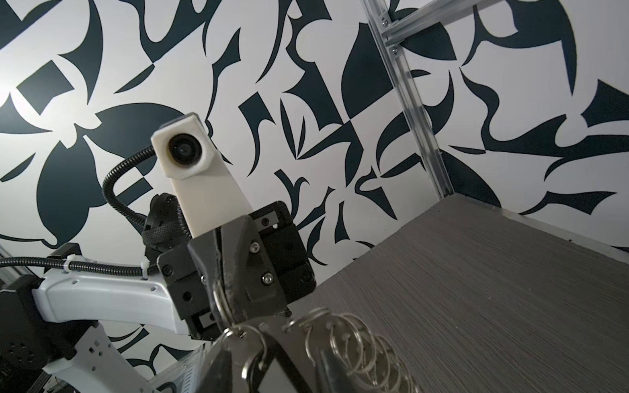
Of the two, the spot at pixel column 499, row 83 and the spot at pixel column 587, row 385, which is closest to the camera?
(A) the spot at pixel column 499, row 83
(B) the spot at pixel column 587, row 385
B

What's the camera depth reading for the spot at pixel column 75, row 154?
(A) 54cm
(B) 233cm
(C) 112cm
(D) 26cm
A

Please estimate how far the spot at pixel column 578, row 119 lies from the spot at pixel column 468, row 185.
(A) 30cm
(B) 43cm
A

